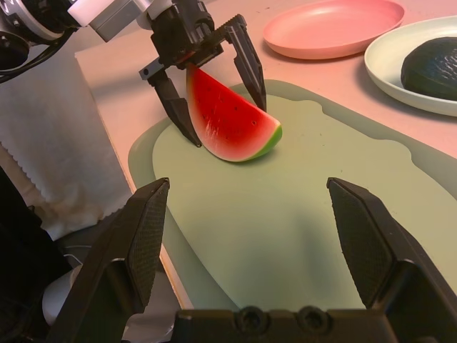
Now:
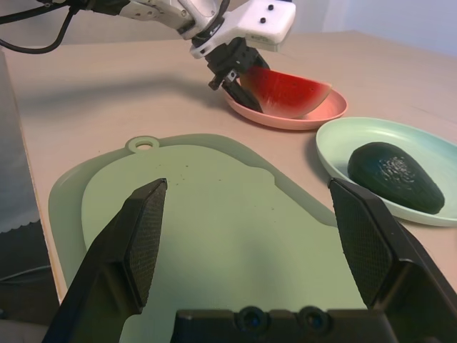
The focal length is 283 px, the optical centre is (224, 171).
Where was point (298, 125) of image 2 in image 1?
[346, 49]
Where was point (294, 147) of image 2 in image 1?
[343, 73]
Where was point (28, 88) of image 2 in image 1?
[99, 81]
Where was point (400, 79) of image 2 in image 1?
out of view
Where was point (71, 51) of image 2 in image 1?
[125, 41]
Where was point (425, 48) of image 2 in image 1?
out of view
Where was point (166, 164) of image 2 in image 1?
hidden
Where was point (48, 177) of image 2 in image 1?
[125, 145]
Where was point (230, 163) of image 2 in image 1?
[276, 103]
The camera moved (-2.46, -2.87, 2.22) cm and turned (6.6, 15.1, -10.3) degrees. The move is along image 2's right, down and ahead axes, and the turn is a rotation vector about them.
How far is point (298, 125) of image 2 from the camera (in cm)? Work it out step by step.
Match in image 1: (346, 49)
Lens distortion: small
Corrected for the turn = (346, 49) rotated by (-6.6, -15.1, 10.3) degrees = (277, 108)
Parallax in x = 277 - 298 = -21 px
Pixels from centre = 277 - 224 = 53 px
Depth = (focal length · move right - pixels from centre · move ahead) / parallax = (283 · (-2.46) - 53 · 2.22) / (-21) = (-696.18 - 117.66) / (-21) = -813.84 / (-21) = 38.8 cm
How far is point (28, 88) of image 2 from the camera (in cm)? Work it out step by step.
Match in image 1: (99, 81)
Lens distortion: small
Corrected for the turn = (99, 81) rotated by (-6.6, -15.1, 10.3) degrees = (22, 74)
Parallax in y = 74 - 88 = -14 px
Pixels from centre = 74 - 171 = -97 px
Depth = (focal length · move down - pixels from centre · move ahead) / parallax = (283 · (-2.87) - (-97) · 2.22) / (-14) = (-812.21 - (-215.34)) / (-14) = -596.87 / (-14) = 42.6 cm
